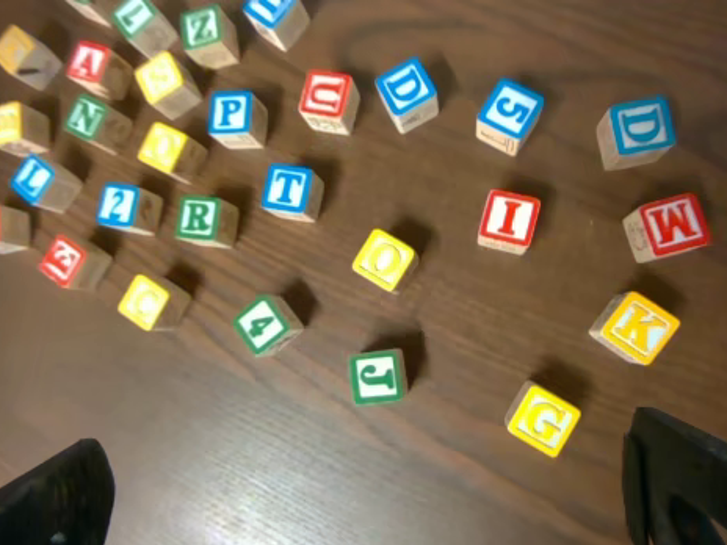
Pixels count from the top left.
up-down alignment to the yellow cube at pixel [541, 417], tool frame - 0.118 m down.
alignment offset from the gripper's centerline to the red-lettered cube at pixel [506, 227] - 0.090 m to the right; 0.025 m down.
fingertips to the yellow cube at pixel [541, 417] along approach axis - 0.156 m.
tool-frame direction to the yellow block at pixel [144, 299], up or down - Down.
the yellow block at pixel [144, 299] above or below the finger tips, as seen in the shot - Above.
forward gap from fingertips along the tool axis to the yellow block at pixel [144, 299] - 0.237 m.
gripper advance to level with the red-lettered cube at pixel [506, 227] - 0.213 m.
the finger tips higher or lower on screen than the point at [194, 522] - Higher.
